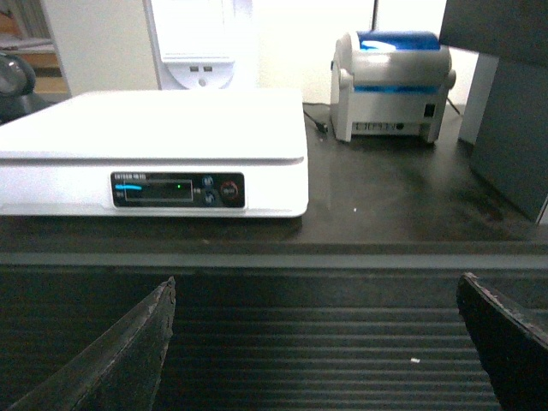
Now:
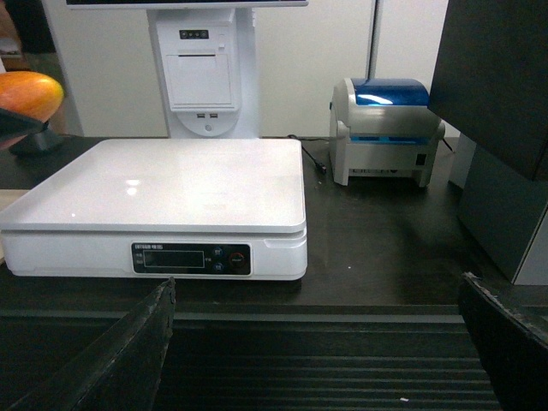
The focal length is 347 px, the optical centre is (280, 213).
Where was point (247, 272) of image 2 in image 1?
[241, 205]
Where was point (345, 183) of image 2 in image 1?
[348, 139]
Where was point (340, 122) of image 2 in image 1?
[343, 71]
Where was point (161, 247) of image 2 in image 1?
[144, 176]
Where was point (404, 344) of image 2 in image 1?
[417, 291]
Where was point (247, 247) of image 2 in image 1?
[241, 175]
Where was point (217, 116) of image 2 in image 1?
[211, 69]
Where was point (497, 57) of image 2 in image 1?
out of view
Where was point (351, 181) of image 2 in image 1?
[354, 139]
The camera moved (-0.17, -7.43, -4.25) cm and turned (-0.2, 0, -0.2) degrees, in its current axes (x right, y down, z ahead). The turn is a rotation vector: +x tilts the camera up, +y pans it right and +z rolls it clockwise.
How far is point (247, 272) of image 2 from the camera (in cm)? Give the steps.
Same point in image 1: (241, 205)
Lens distortion: small
With the camera's turn undone = (241, 205) rotated by (0.2, 0, 0.2) degrees = (241, 204)
Disparity in y = 204 - 272 = -68 px
Pixels from centre = 204 - 213 = -9 px
Depth = (focal length * move down - pixels from centre * move ahead) / disparity = (347 * (-7.43) - (-9) * (-4.25)) / (-68) = (-2578.21 - 38.25) / (-68) = -2616.46 / (-68) = 38.5 cm
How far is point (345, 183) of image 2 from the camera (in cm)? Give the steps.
Same point in image 1: (348, 139)
Lens distortion: small
With the camera's turn undone = (348, 139) rotated by (0.2, 0, 0.2) degrees = (348, 138)
Disparity in y = 138 - 183 = -45 px
Pixels from centre = 138 - 213 = -75 px
Depth = (focal length * move down - pixels from centre * move ahead) / disparity = (347 * (-7.43) - (-75) * (-4.25)) / (-45) = (-2578.21 - 318.75) / (-45) = -2896.96 / (-45) = 64.4 cm
